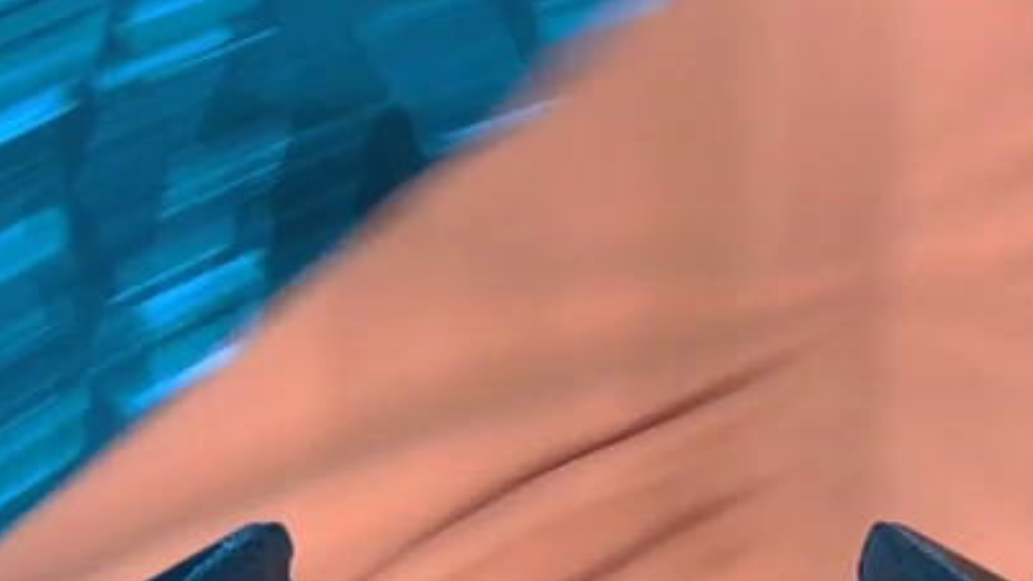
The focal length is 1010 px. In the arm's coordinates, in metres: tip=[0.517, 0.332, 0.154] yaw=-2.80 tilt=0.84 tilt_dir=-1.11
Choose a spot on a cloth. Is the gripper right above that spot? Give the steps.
Cloth: pixel (964, 217)
Where the gripper would land: (639, 474)
Error right in the picture ≈ 0.084 m
Error up in the picture ≈ 0.067 m
Picture right, in the arm's axes = (cos(yaw), sin(yaw)) = (cos(-2.80), sin(-2.80)) = (-0.942, -0.335)
Picture up, in the arm's axes = (-sin(yaw), cos(yaw)) = (0.335, -0.942)
Move = error right × picture right + error up × picture up = 0.084 × (-0.942, -0.335) + 0.067 × (0.335, -0.942) = (-0.057, -0.091) m
Target = tip + move = (0.517, 0.332) + (-0.057, -0.091) = (0.460, 0.241) m
Distance to move = √((-0.057)² + (-0.091)²) = 0.107 m
Lined up (within 0.02 m)? 0.107 ≥ 0.02, so no
